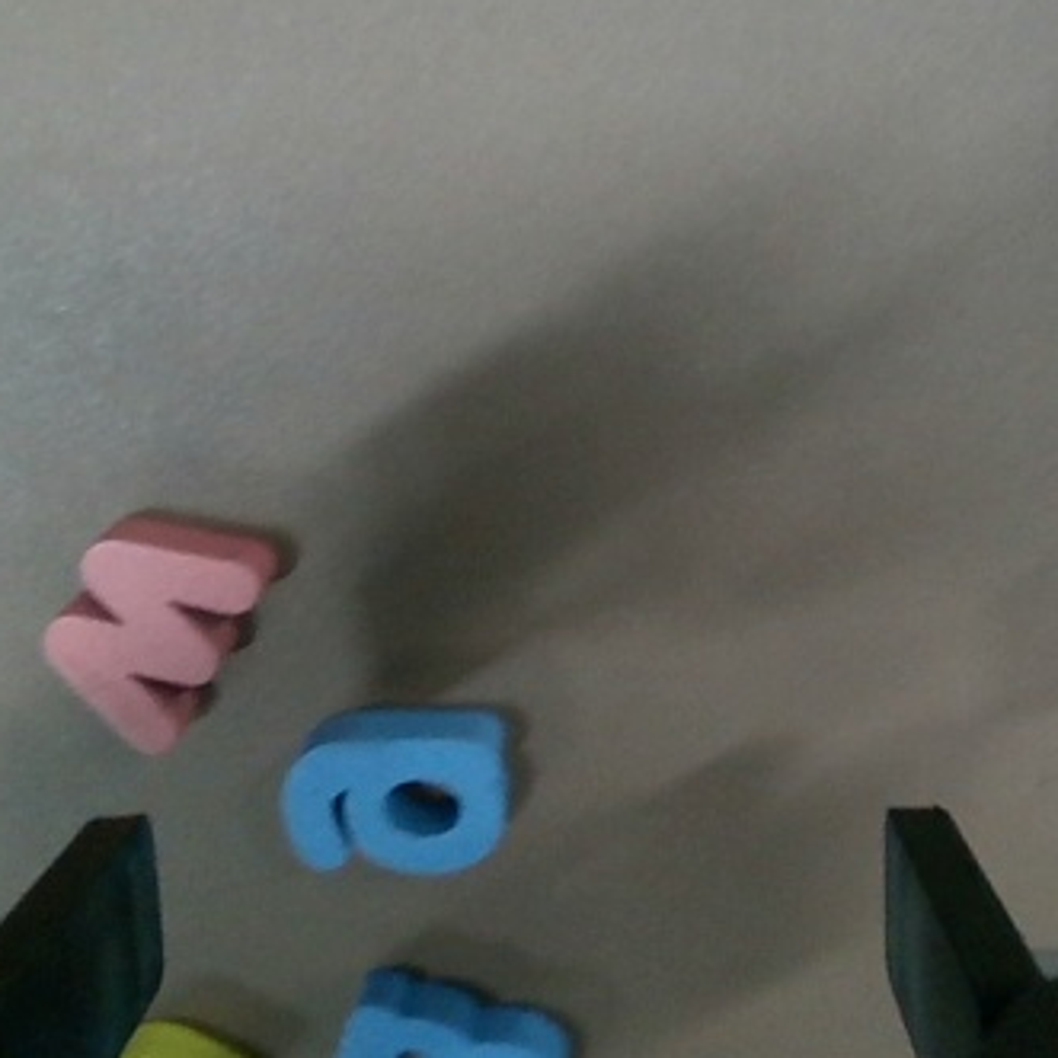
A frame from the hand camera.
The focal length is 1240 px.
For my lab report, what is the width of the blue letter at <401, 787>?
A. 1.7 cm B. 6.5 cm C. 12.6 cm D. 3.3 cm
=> D
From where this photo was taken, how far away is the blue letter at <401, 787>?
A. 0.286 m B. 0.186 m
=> B
